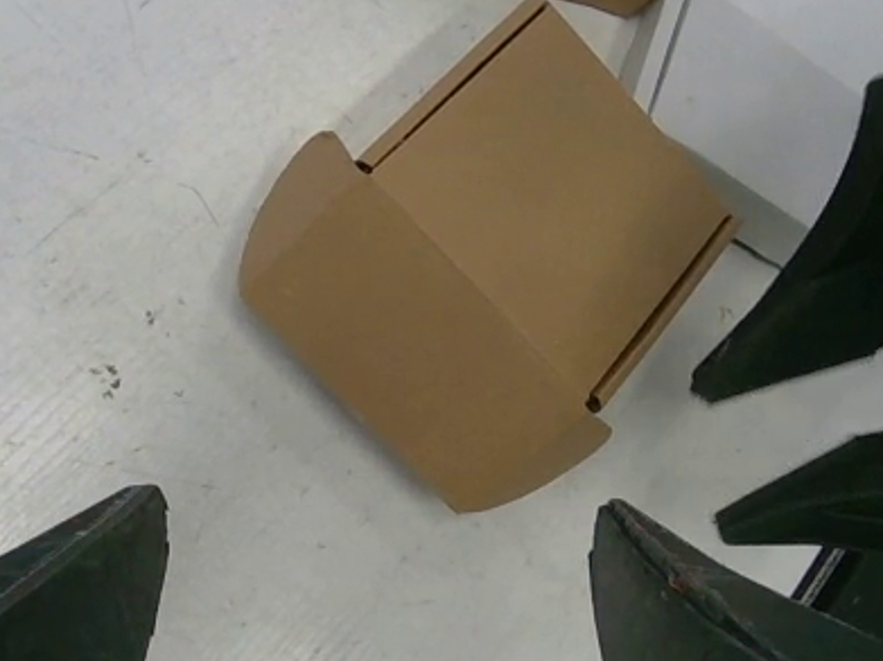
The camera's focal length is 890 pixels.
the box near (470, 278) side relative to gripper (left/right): right
